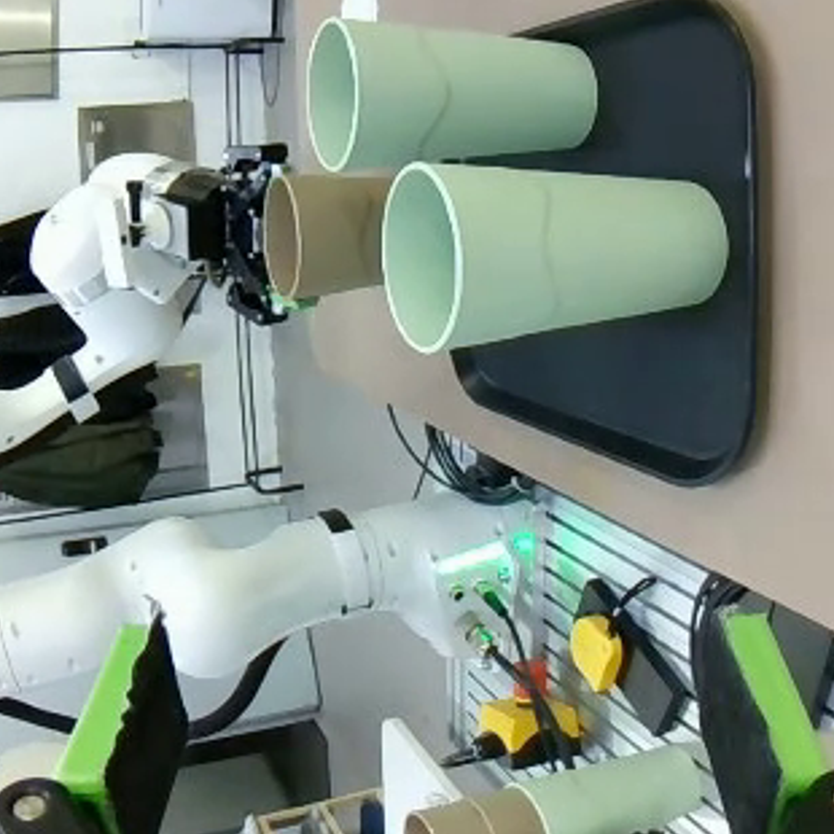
Give the horizontal direction the tray located at [655, 394] has to move in to be centred in the image. Answer: left
in the photo, does the tray located at [655, 394] have to go down or up to get to the pale green cup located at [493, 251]? Answer: up
Does the pale green cup have a width smaller than 5.3 inches? (yes/no) Answer: yes
To bring the pale green cup to the tray located at [655, 394], should the robot move it toward the left or the right side of the image? Answer: right
